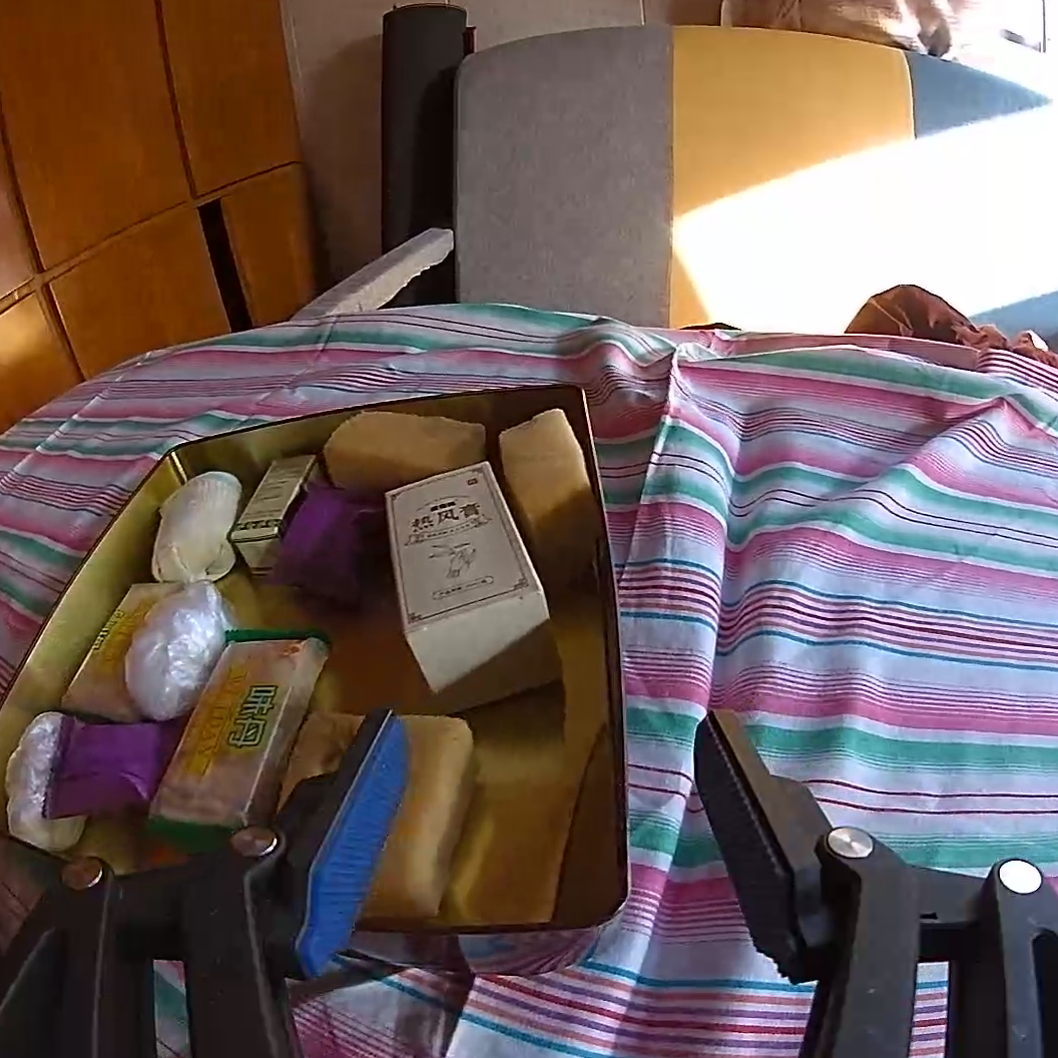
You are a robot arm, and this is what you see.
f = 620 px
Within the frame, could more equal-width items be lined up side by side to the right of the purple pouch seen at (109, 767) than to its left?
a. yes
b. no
a
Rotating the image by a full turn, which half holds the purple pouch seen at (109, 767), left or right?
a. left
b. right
a
